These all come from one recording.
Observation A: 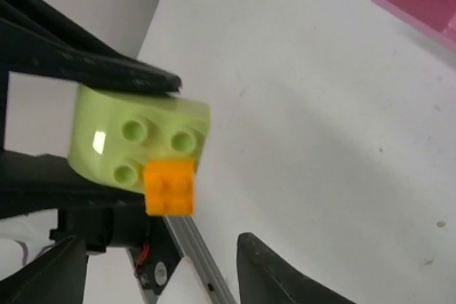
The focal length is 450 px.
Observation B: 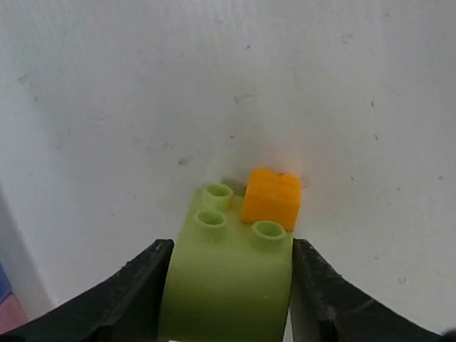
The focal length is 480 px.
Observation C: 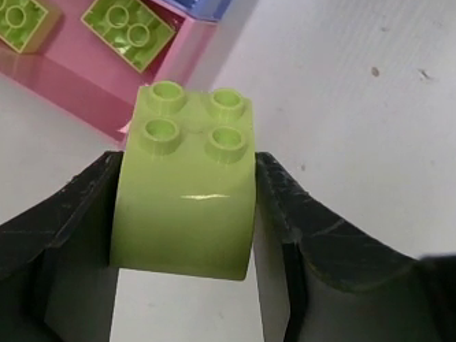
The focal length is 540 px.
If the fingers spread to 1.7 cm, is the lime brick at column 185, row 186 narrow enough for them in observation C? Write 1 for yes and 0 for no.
0
